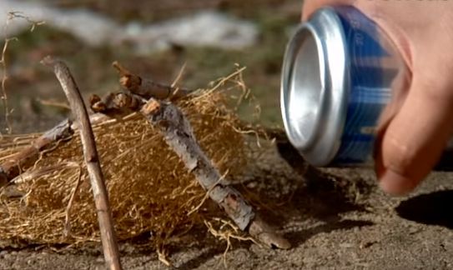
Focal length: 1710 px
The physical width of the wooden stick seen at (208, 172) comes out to 1 cm.
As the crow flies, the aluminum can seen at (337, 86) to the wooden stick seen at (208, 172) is 11 cm.
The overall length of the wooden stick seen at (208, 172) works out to 9 cm.
